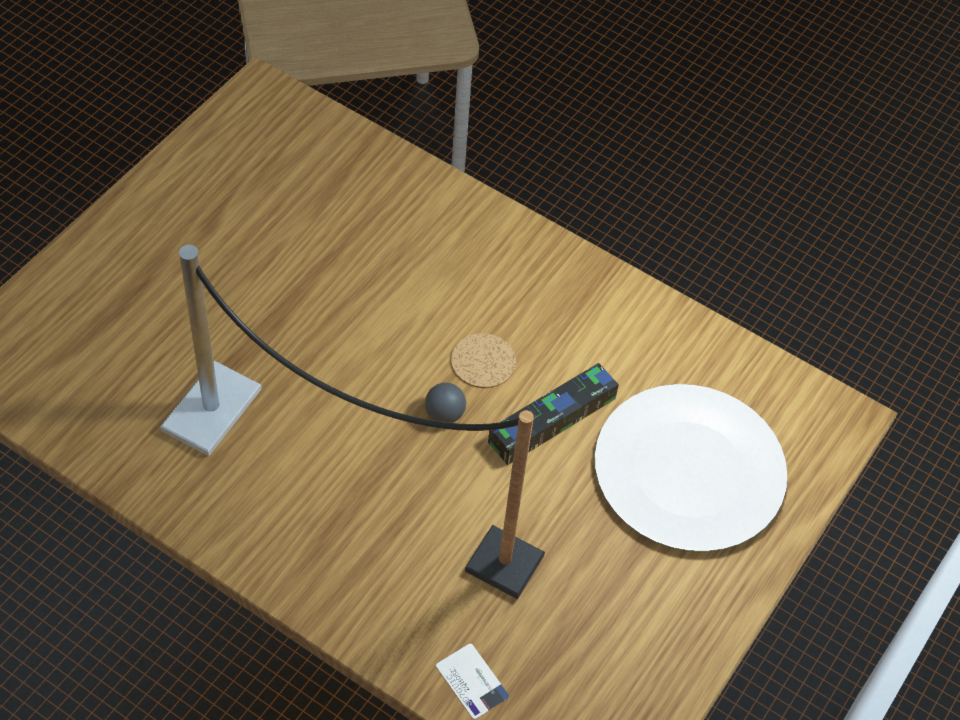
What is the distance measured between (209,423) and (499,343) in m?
0.422

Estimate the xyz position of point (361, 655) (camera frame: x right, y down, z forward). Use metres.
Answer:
(-0.148, 0.368, 2.016)

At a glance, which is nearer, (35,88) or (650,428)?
(650,428)

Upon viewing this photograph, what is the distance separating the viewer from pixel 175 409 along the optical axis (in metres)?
2.187

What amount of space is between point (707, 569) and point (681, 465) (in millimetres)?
156

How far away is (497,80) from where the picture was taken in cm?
369.6

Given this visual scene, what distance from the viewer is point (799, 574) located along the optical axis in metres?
3.019

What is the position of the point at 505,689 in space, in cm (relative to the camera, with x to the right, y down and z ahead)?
(3.2, 40.7, 200.1)

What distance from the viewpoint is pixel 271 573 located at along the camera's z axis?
81.60 inches

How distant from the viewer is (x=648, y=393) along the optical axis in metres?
2.245

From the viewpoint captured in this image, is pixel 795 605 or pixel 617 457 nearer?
pixel 617 457

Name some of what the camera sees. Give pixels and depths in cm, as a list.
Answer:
- ball (445, 402): 217.2 cm
- plate (691, 467): 219.3 cm

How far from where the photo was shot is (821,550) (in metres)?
3.051

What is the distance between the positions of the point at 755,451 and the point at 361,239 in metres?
0.654

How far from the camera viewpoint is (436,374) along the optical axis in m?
2.261

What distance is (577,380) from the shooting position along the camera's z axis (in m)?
2.222

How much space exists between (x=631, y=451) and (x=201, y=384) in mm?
584
